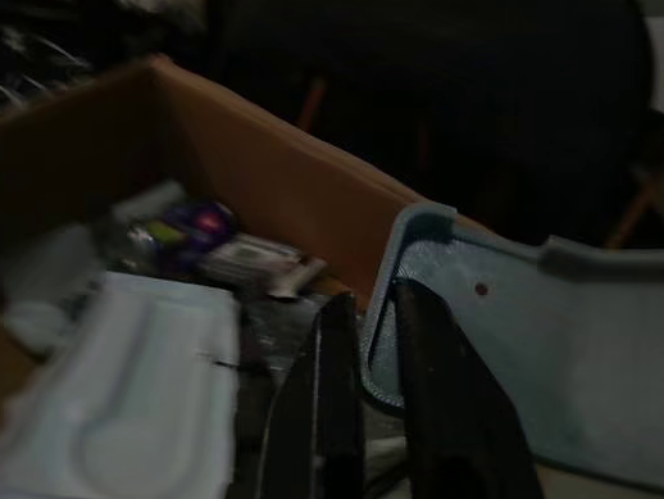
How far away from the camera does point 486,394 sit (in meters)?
0.077

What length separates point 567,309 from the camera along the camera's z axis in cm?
12.1

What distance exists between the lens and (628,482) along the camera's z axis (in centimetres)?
10.2

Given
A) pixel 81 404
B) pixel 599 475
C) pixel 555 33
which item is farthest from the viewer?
pixel 555 33

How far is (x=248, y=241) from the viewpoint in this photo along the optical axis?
0.522 m

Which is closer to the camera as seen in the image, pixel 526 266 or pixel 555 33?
pixel 526 266

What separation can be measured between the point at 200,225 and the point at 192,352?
0.229m

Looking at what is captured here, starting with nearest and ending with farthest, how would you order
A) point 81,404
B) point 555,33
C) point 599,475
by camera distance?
point 599,475 < point 81,404 < point 555,33

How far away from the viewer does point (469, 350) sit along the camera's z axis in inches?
3.40

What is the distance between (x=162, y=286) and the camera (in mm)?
371

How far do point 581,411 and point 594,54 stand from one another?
0.430 metres

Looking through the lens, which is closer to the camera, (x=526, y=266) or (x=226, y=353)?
(x=526, y=266)

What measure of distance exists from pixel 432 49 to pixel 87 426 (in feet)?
1.413

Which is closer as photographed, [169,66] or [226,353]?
[226,353]

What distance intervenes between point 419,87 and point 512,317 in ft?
1.433

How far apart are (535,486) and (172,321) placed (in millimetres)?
300

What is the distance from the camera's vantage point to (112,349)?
11.97 inches

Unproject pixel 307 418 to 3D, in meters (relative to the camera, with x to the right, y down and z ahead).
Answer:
(-0.003, 0.023, 0.073)

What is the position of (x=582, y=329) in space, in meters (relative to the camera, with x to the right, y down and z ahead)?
(0.057, 0.018, 0.120)

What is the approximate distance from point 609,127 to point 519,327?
1.350 feet

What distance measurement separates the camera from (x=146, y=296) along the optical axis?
35.7cm

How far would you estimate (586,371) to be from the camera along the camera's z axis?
0.375 feet

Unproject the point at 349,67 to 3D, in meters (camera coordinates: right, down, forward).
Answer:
(0.018, -0.192, 0.542)
